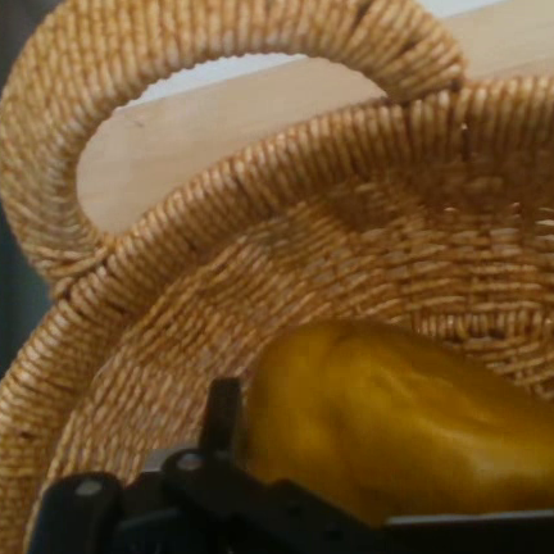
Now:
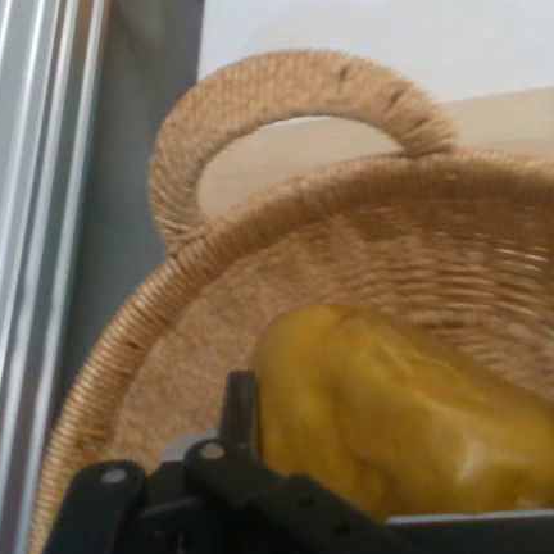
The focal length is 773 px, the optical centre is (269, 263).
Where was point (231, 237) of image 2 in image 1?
[146, 258]
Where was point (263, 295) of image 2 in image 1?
[213, 326]
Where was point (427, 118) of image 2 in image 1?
[417, 37]
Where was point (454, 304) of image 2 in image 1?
[480, 304]
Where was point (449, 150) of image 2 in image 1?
[456, 85]
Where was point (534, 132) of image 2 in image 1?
out of view
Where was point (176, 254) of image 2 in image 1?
[68, 295]
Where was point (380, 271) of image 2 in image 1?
[372, 270]
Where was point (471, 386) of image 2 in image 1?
moved
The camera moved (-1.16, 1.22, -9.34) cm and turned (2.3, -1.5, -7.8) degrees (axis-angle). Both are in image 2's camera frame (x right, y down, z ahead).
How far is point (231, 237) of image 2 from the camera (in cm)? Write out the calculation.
In image 1: (146, 258)
Lens distortion: small
Corrected for the turn = (146, 258) rotated by (-2.3, 1.5, 7.8) degrees = (166, 274)
Parallax in x = 166 - 231 = -65 px
Pixels from centre = 166 - 269 = -103 px
Depth = (focal length · move right - pixels from centre · move ahead) / parallax = (773 · (-1.16) - (-103) · (-9.34)) / (-65) = (-896.68 - 962.02) / (-65) = -1858.7 / (-65) = 28.6 cm
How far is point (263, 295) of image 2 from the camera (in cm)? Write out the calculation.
In image 1: (213, 326)
Lens distortion: small
Corrected for the turn = (213, 326) rotated by (-2.3, 1.5, 7.8) degrees = (223, 350)
Parallax in y = 350 - 295 = 55 px
Pixels from centre = 350 - 263 = 87 px
Depth = (focal length · move down - pixels from centre · move ahead) / parallax = (773 · 1.22 - 87 · (-9.34)) / 55 = (943.06 - (-812.58)) / 55 = 1755.64 / 55 = 31.9 cm
